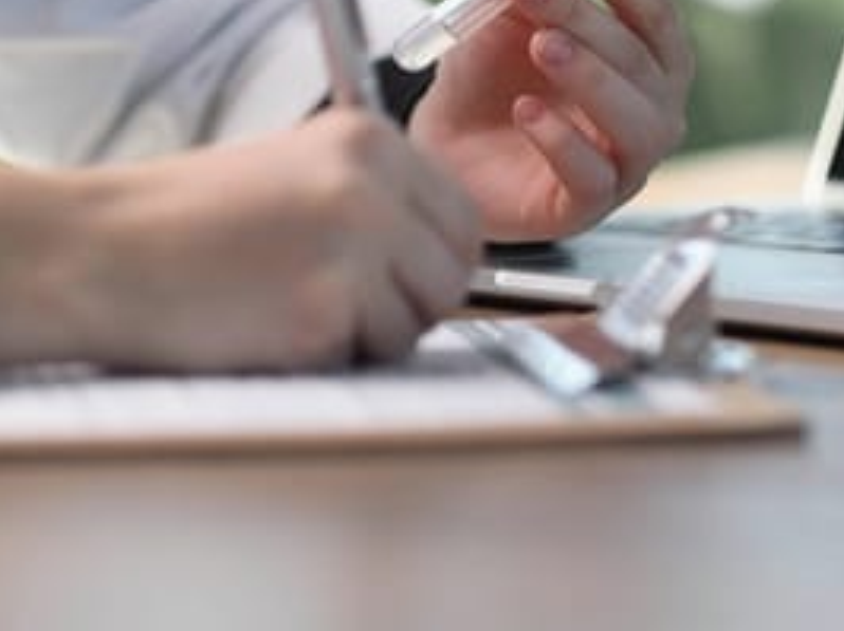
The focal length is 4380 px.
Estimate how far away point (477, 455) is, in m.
0.964
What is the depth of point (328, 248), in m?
1.034
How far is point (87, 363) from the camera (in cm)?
103.4
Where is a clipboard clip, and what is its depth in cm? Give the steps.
Pixel: (629, 325)
Edge pixels: (512, 366), (709, 293)
Apparent size = √((709 − 512)² + (366 − 293)²) = 210 px
Real size ≈ 5.0 cm
Distance = focal length × real size / apparent size = 4380 × 5.0 / 210 = 104.3 cm
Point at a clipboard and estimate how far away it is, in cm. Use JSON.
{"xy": [150, 420], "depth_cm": 97.5}
